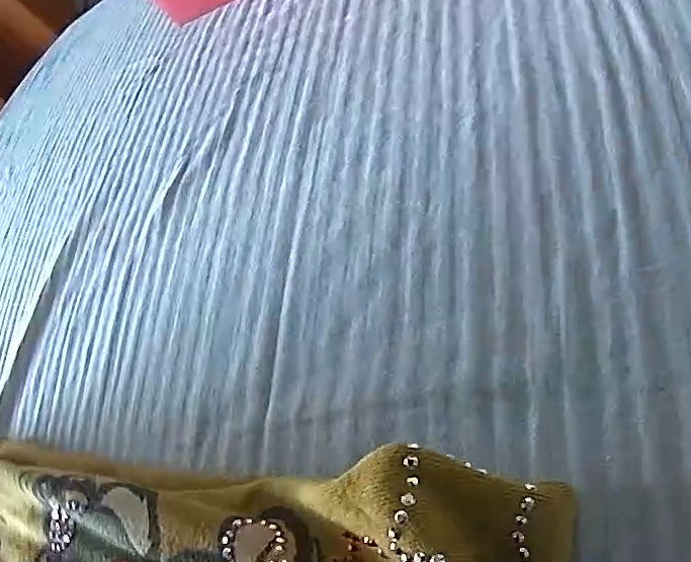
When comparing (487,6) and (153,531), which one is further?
(487,6)

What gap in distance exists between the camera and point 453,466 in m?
0.112

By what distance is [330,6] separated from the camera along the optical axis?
282 mm

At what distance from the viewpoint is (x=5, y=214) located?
40.9 cm

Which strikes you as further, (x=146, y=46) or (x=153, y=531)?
(x=146, y=46)

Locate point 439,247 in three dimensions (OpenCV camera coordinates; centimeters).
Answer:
(2.6, -1.0, 17.4)

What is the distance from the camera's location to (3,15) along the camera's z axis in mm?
668

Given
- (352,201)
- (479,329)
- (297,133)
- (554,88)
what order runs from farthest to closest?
(297,133), (352,201), (554,88), (479,329)

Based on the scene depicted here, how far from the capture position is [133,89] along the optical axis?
1.200 feet

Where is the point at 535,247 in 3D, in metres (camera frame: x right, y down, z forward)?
(0.049, -0.010, 0.158)

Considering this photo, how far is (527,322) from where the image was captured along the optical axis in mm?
148

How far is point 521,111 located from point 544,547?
0.131 meters

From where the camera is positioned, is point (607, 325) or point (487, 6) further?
point (487, 6)

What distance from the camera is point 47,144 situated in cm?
42.3

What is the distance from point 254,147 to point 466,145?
0.321 feet

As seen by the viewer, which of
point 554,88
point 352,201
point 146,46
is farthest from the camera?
point 146,46

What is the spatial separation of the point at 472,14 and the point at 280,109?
86 mm

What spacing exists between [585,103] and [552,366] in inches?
3.36

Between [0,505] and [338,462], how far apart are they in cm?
14.8

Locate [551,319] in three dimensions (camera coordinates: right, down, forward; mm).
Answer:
(50, 8, 145)

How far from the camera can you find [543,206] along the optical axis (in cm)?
16.3

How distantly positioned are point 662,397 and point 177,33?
1.193ft

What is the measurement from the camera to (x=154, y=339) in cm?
22.8
